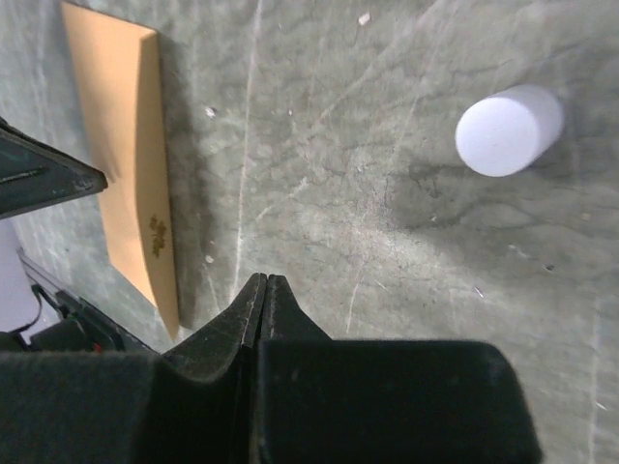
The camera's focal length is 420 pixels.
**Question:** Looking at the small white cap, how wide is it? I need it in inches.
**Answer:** 0.7

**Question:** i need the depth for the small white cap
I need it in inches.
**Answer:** 3.9

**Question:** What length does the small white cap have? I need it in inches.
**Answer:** 1.1

